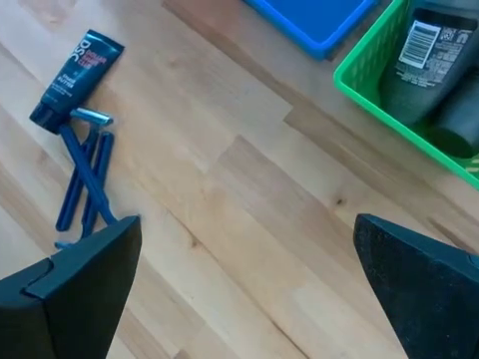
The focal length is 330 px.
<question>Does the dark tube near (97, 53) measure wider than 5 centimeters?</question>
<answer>no</answer>
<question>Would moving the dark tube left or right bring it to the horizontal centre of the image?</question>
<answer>right</answer>
